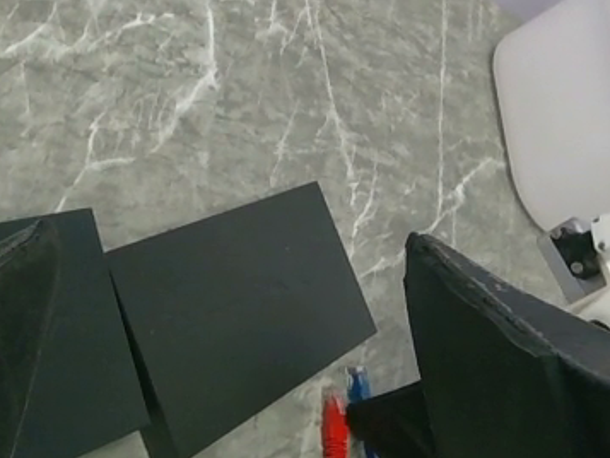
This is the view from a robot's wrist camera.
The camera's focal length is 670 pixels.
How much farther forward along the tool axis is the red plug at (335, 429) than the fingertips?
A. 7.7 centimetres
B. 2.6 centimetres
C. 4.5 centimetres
C
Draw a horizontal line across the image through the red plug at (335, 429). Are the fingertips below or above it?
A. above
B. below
A
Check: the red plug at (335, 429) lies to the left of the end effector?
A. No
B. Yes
A
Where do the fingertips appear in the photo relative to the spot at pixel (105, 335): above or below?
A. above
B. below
A
